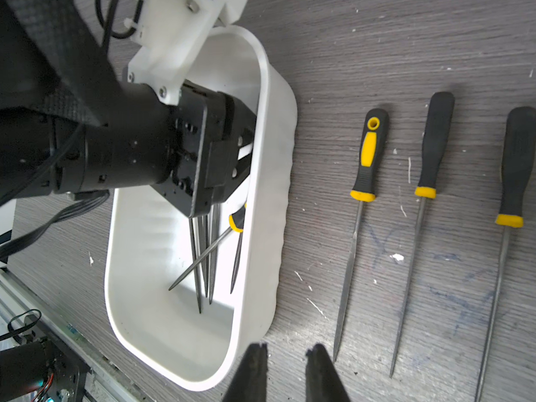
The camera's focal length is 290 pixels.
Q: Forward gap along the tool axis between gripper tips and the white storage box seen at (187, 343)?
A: 0.107 m
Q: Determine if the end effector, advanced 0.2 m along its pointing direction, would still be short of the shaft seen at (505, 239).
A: no
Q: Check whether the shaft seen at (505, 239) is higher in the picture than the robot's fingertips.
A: yes
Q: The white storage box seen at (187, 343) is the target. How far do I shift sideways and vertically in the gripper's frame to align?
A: left: 0.093 m, down: 0.134 m
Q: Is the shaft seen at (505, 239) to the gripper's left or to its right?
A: right
